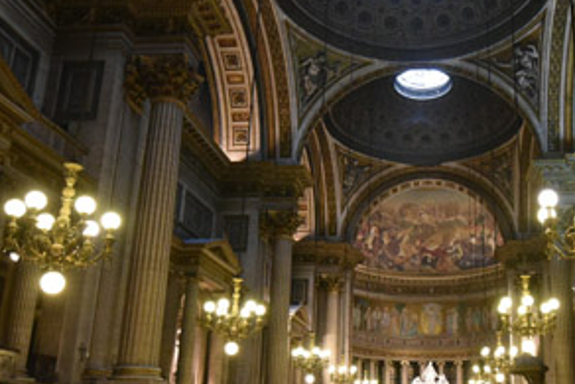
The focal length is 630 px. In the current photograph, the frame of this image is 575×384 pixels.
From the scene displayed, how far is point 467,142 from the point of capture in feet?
108

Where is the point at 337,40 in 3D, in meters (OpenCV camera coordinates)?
(2.24, -6.16, 26.60)

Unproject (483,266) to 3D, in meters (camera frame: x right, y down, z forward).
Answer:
(12.30, 4.67, 37.76)

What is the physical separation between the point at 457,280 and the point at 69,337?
29111 mm

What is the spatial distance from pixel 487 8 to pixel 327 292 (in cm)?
1560

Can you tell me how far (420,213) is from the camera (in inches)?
1550

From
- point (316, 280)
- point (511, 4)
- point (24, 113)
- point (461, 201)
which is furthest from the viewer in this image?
point (461, 201)

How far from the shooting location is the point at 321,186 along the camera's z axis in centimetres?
3290

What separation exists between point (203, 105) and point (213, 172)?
7.98 feet

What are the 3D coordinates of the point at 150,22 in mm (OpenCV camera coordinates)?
(-2983, -3867, 16039)

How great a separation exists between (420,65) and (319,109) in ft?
15.6

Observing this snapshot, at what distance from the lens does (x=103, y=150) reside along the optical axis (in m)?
14.8

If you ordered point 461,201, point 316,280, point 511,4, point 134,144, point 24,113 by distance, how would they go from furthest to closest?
point 461,201, point 316,280, point 511,4, point 134,144, point 24,113

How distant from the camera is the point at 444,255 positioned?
3939 cm

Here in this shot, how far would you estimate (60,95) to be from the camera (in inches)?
620

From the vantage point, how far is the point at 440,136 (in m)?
33.7

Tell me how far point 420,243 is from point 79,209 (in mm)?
32636

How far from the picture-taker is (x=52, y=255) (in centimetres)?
963

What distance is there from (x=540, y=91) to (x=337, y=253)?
13655 mm

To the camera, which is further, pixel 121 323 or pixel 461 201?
pixel 461 201

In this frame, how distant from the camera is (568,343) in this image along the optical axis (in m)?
21.3

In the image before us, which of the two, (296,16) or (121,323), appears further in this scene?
(296,16)

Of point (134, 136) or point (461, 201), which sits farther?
point (461, 201)
